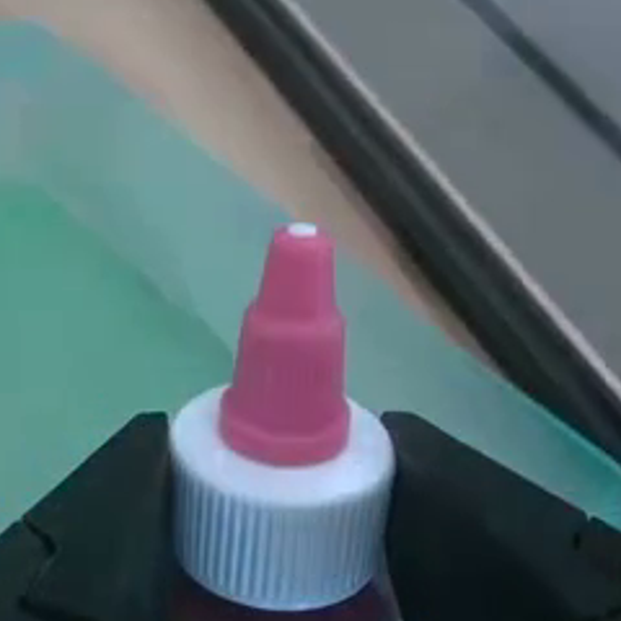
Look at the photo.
Q: Give me the width of the pink nozzle, please. Answer in millimeters. Roughly is fine. Tell me briefly.
A: A grasp on the pink nozzle requires a jaw opening of about 11 millimeters.
Q: What's the physical length of the pink nozzle (millimeters)? Roughly is fine. Tell me briefly.
A: The physical length of the pink nozzle comes to roughly 25 millimeters.
Q: So how far away from us is the pink nozzle in this picture (millimeters)? Roughly is fine. Tell me briefly.
A: The range from the camera to the pink nozzle is 88 millimeters.
